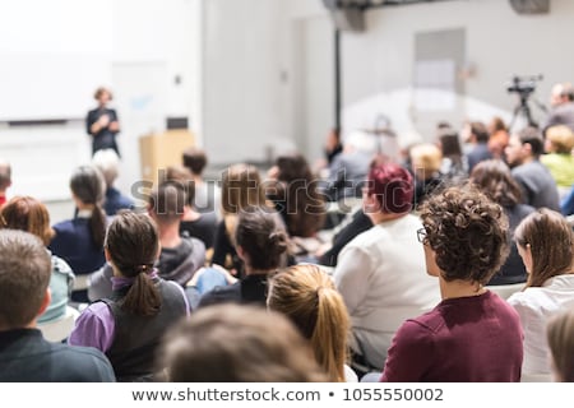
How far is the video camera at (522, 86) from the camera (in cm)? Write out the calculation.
Edge pixels: (506, 90), (543, 76)
True span ≈ 36.9 cm
Apparent span = √((543 − 506)² + (90 − 76)²) = 40 px
Focal length ≈ 780 px
Depth = focal length × true span ÷ apparent span = 780 × 36.9 ÷ 40 = 719.5 cm
